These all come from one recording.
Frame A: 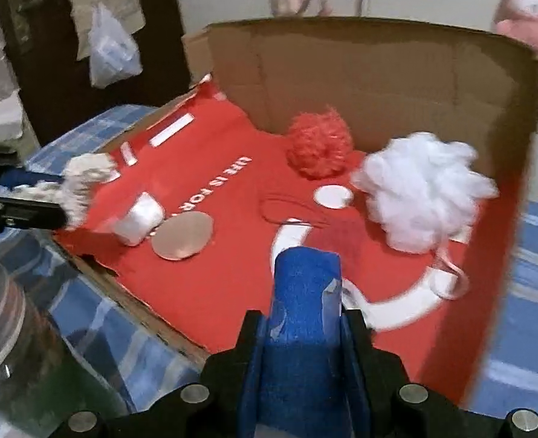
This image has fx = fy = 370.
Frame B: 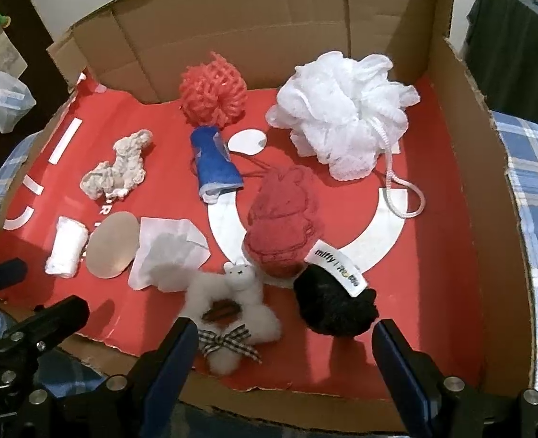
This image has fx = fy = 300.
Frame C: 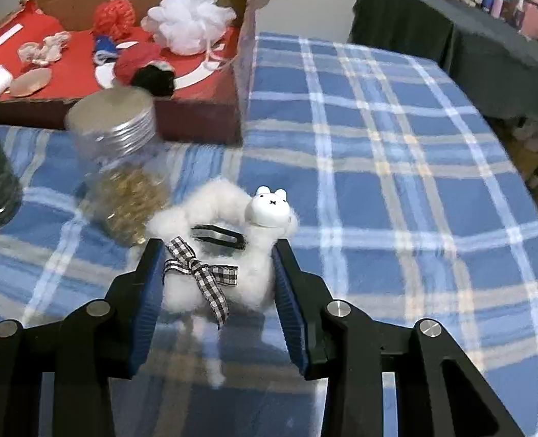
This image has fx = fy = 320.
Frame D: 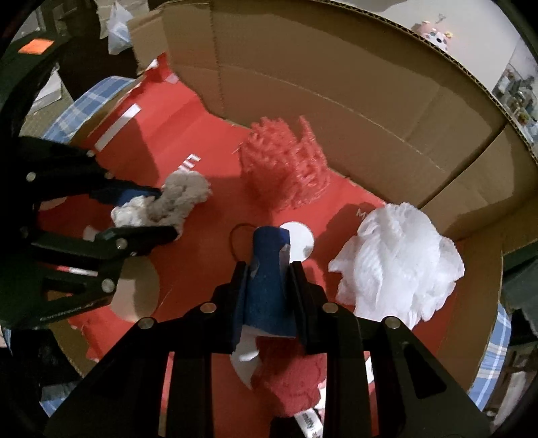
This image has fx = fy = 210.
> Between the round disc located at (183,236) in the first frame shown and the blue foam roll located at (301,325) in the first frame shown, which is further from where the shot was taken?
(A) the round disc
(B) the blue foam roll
(A) the round disc
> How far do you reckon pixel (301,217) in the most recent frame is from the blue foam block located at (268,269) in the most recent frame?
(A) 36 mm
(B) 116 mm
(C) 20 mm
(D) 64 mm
(D) 64 mm
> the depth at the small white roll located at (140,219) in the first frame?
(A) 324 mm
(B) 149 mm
(A) 324 mm
